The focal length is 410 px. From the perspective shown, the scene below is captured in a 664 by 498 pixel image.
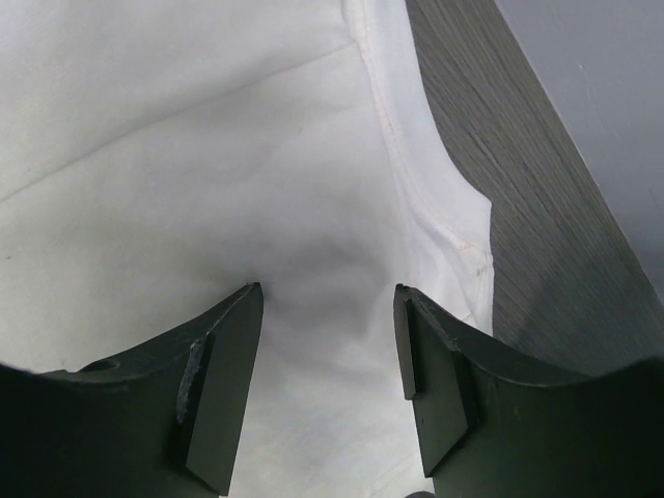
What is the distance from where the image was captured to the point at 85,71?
0.118 meters

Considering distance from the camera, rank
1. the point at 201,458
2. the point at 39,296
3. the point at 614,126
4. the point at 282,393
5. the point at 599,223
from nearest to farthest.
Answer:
the point at 201,458
the point at 39,296
the point at 282,393
the point at 614,126
the point at 599,223

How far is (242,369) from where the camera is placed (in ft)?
0.412

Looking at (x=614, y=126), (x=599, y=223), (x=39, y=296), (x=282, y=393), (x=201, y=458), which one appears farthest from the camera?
(x=599, y=223)

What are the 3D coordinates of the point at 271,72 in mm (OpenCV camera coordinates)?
(-22, -62, 143)

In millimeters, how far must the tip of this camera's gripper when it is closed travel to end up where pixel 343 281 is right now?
17

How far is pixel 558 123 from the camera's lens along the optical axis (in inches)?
9.44

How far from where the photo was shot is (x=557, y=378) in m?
0.067

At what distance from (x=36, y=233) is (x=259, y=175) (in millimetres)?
70

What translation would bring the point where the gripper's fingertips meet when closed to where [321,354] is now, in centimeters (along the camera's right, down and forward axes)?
(-0.2, 2.5, 1.7)

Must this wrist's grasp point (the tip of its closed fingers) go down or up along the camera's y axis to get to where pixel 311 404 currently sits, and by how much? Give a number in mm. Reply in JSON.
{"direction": "down", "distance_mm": 48}

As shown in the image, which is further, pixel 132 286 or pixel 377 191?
pixel 377 191

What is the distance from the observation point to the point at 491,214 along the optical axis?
218 millimetres

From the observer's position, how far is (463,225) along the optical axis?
0.198 metres

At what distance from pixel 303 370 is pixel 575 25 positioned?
0.669 feet

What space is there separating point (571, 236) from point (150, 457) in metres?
0.270

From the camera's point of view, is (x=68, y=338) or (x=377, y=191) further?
(x=377, y=191)

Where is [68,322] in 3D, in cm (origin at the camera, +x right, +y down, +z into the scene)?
(-8.1, 2.3, 12.4)

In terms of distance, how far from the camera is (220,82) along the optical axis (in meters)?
0.135

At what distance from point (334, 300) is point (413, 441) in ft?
0.299

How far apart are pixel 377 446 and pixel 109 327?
0.130 meters

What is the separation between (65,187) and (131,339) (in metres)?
0.052

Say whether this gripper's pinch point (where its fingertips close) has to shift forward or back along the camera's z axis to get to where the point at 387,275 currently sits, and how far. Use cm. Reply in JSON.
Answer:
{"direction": "forward", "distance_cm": 2.4}

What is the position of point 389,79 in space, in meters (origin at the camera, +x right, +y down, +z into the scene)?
(0.023, -0.068, 0.163)

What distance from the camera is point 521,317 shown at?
0.243m

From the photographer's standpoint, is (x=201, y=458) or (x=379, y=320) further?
(x=379, y=320)

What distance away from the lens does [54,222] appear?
12.0 centimetres
